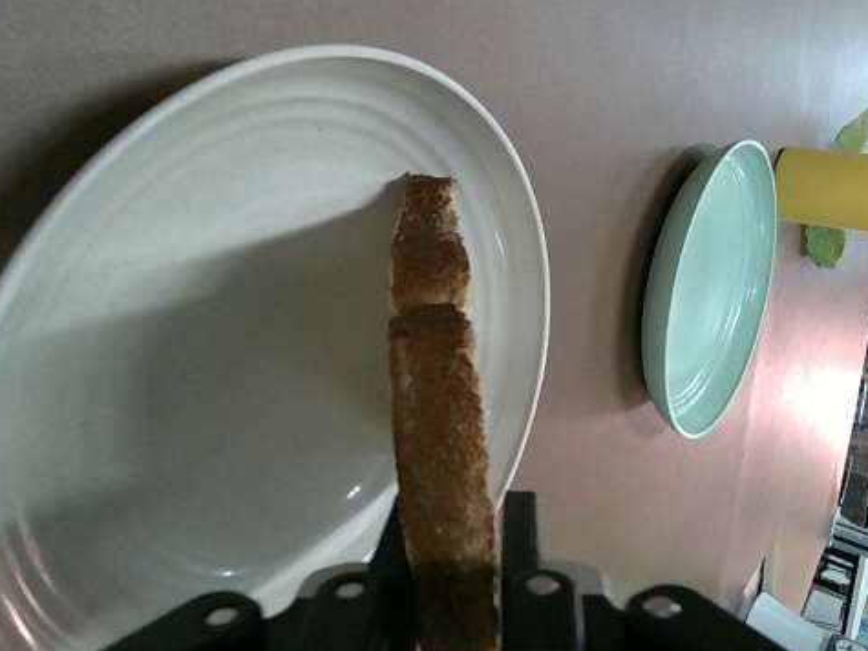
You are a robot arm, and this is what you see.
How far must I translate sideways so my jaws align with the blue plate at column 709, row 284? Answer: 15.0 centimeters to the right.
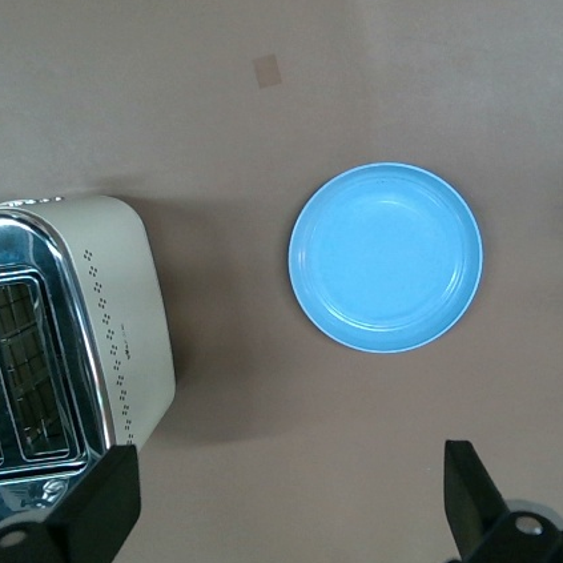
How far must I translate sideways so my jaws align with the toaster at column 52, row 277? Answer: 18.9 centimeters to the left.
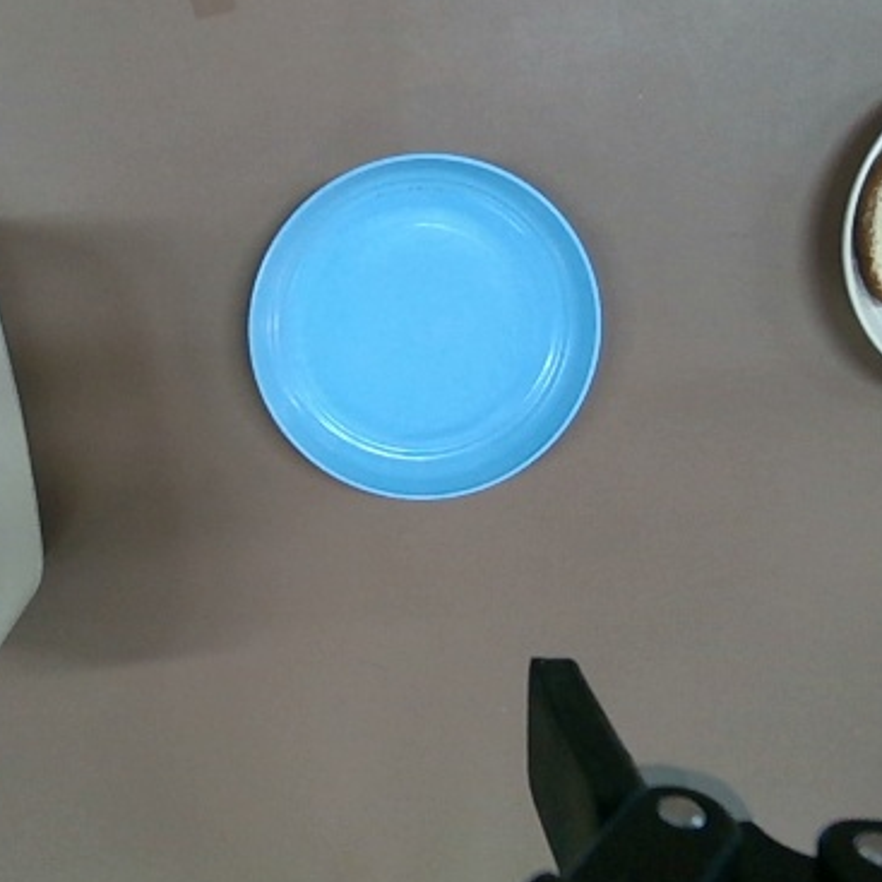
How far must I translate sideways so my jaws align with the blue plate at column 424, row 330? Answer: 7.1 centimeters to the right.
